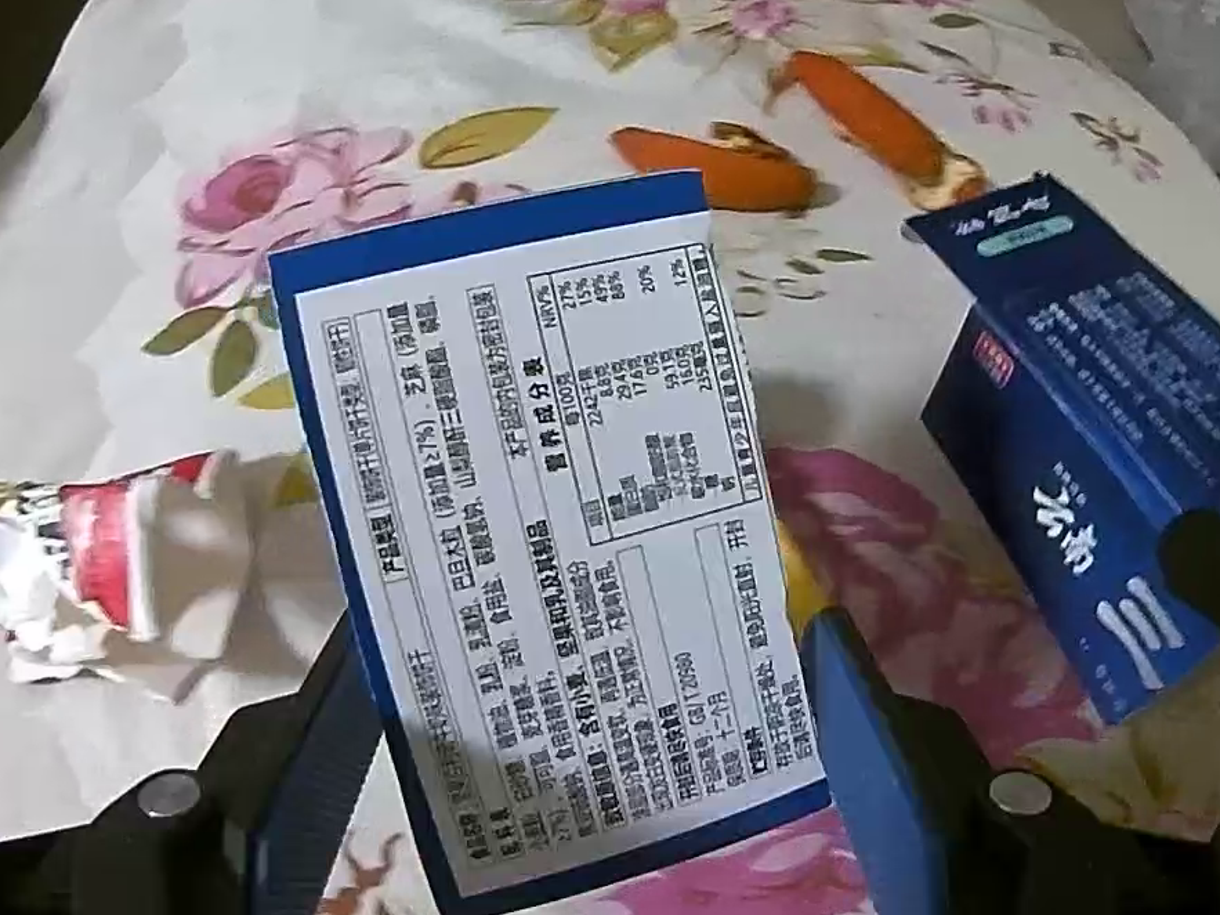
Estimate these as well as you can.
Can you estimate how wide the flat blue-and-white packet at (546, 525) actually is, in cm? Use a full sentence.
The flat blue-and-white packet at (546, 525) is approximately 5.5 cm in width.

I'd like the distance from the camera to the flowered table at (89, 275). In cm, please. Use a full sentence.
From the lens, the flowered table at (89, 275) is about 26.6 cm away.

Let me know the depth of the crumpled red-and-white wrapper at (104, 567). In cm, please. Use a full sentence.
Relative to the camera, the crumpled red-and-white wrapper at (104, 567) sits at a depth of 16.4 cm.

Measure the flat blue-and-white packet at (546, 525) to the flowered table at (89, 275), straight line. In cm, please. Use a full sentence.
A straight line from the flat blue-and-white packet at (546, 525) to the flowered table at (89, 275) would be 25.0 cm long.

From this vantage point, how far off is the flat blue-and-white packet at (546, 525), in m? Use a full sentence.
The flat blue-and-white packet at (546, 525) is at a depth of 0.103 m.

